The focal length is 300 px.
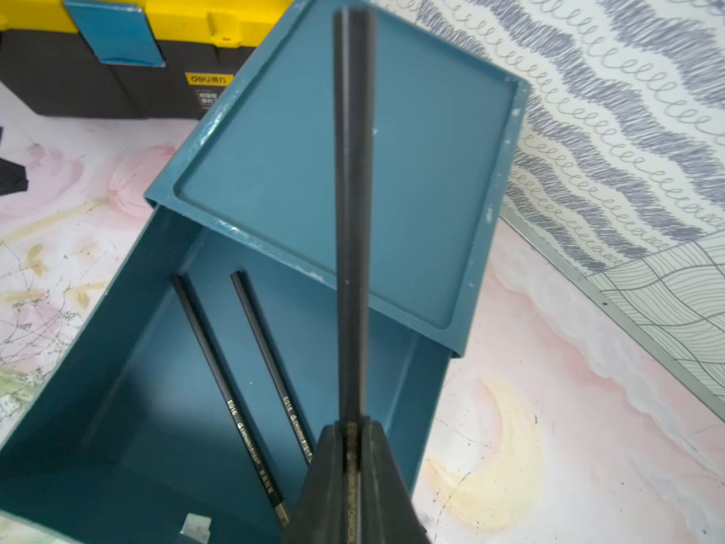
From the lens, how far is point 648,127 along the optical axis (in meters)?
0.322

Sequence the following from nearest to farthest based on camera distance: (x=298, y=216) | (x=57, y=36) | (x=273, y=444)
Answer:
(x=298, y=216) < (x=273, y=444) < (x=57, y=36)

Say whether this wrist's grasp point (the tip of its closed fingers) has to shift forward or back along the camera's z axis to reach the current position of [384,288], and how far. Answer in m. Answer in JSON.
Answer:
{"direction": "forward", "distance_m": 0.070}

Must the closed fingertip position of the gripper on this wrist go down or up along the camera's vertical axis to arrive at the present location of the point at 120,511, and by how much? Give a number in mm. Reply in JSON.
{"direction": "down", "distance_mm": 62}

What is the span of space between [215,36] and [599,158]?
446 millimetres

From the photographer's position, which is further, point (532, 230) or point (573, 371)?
point (532, 230)

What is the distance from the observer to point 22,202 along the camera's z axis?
34.2 centimetres

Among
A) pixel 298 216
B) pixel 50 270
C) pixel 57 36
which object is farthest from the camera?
pixel 50 270

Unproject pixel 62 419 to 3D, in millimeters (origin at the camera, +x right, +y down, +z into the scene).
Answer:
(-161, 73, 155)

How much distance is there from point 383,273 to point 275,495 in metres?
0.145

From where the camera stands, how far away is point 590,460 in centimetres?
39.5

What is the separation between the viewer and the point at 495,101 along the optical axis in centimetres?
22.4

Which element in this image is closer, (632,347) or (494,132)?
(494,132)

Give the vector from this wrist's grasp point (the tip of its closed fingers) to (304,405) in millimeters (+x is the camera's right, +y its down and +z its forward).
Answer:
(-36, 35, 110)

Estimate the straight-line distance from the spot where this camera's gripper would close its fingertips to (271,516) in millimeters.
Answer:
141

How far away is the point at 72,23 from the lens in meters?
0.268

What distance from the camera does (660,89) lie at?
0.981 feet

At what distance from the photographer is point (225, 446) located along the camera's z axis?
19.2 cm

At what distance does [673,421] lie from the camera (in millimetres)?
433

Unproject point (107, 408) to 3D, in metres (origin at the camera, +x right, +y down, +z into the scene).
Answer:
(-0.161, 0.080, 0.185)

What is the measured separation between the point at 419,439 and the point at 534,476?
0.308 m

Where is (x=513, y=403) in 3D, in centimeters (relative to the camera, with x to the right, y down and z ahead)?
(18.8, 15.4, 39.6)

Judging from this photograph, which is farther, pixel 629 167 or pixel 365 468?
pixel 629 167

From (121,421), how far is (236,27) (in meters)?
0.336

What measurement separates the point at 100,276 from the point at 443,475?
1.474 ft

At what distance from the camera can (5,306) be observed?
0.311 metres

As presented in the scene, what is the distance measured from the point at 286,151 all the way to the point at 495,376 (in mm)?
364
